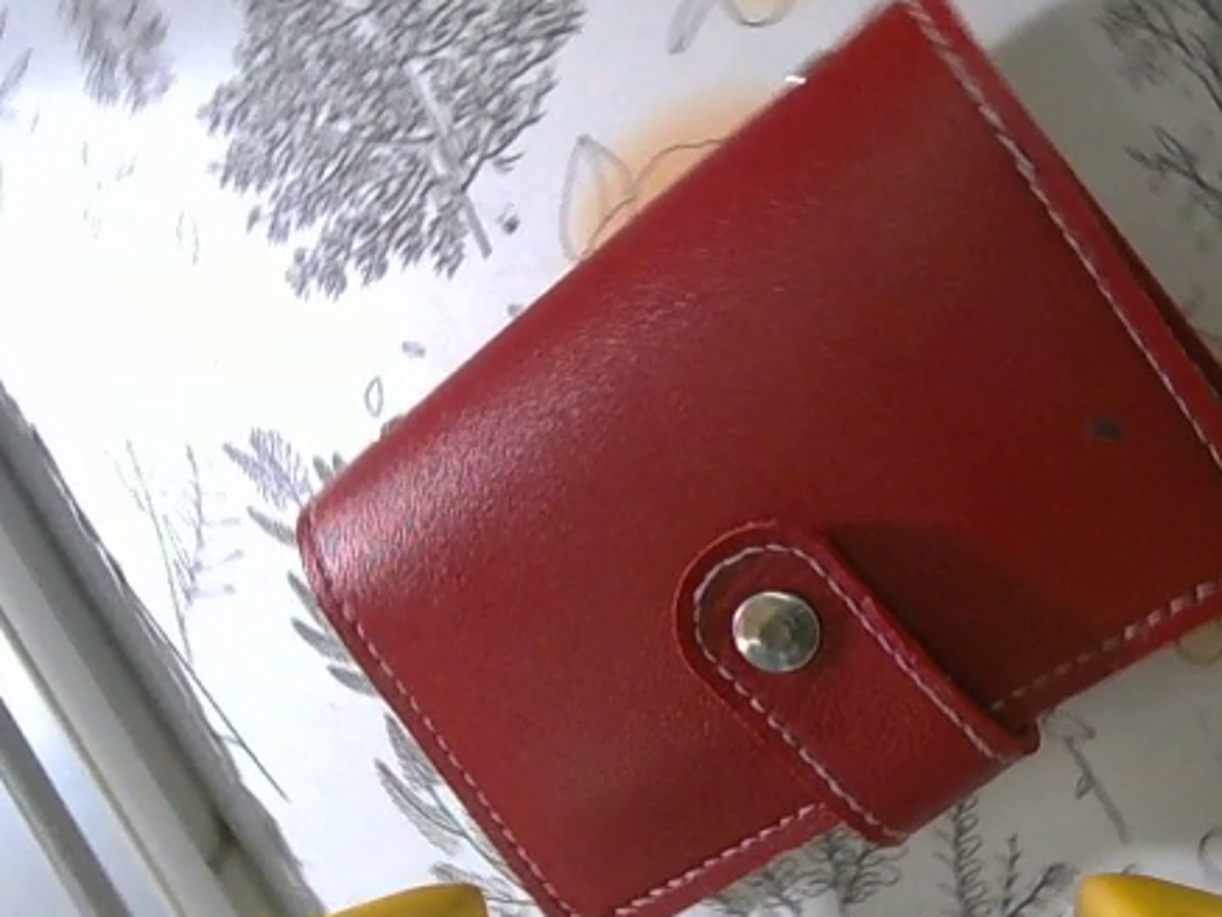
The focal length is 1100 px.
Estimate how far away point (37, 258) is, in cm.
17.5
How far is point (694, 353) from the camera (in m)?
0.122
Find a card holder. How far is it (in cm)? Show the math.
Pixel: (787, 378)
Edges: (593, 253), (988, 778)
Apparent size = √((988 − 593)² + (778 − 253)²) = 657 px
Real size ≈ 7.5 cm
Distance from the camera = focal length × real size ÷ apparent size = 1100 × 7.5 ÷ 657 = 12.6 cm
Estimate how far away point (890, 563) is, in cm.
12.0
